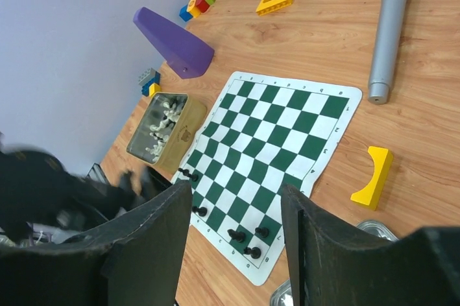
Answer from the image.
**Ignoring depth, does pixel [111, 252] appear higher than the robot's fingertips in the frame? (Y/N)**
N

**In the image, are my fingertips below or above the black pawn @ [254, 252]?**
above

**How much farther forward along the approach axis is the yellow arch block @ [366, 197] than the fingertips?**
approximately 3.6 inches

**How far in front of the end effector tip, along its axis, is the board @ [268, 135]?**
approximately 10.5 inches

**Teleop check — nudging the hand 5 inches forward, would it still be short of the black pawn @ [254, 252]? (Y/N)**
N

